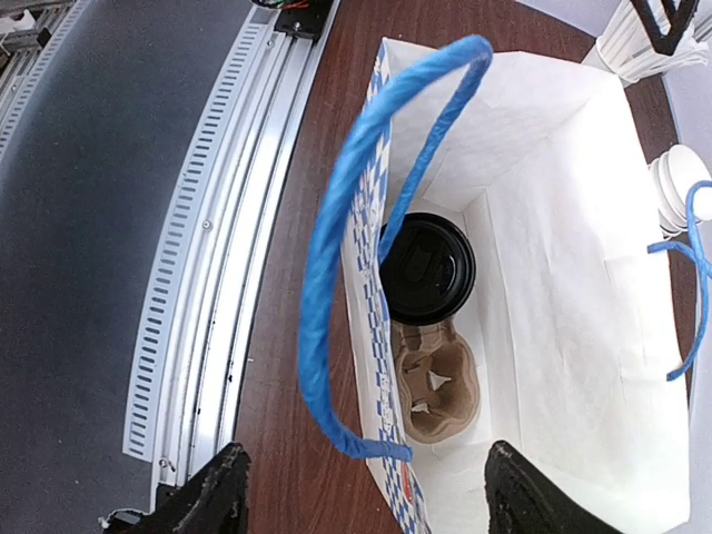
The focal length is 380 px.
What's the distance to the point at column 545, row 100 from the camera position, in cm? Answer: It's 20.2 cm away.
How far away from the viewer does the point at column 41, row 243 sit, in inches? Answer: About 14.3 in from the camera.
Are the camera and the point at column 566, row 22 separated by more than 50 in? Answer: no
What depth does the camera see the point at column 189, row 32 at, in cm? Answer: 44.8 cm or so.
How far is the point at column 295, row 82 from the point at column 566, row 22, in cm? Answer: Around 57.4 cm.
